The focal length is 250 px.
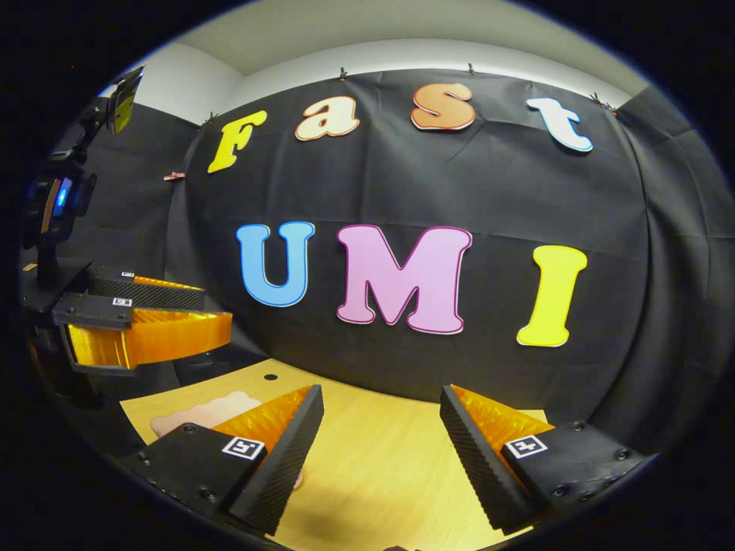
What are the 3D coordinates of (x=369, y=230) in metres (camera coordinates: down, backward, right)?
(-0.138, -0.655, 0.005)

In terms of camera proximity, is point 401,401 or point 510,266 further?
point 401,401

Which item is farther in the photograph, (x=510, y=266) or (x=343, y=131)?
(x=343, y=131)

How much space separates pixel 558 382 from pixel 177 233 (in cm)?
163.1

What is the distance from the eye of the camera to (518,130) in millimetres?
471

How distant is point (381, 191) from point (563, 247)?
1.686 feet

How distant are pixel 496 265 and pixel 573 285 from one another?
0.233m

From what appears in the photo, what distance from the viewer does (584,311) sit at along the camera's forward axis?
46.1 cm

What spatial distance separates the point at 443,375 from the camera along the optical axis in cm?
62.8

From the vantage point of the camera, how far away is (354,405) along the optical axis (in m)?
0.669

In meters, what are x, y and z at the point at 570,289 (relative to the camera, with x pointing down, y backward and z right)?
(0.038, -0.474, 0.520)

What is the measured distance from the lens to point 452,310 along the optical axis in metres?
0.595

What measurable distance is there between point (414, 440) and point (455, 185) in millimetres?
758

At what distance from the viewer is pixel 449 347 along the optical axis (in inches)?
23.97

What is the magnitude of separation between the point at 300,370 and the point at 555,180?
44.54 inches

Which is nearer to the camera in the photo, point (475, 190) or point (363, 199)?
point (475, 190)

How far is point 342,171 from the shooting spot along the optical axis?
672mm

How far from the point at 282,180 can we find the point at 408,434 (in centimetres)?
96.3

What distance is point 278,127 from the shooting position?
29.34 inches

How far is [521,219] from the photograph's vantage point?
1.674 feet

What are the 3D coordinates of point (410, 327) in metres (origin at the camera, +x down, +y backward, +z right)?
(0.158, -0.641, 0.116)
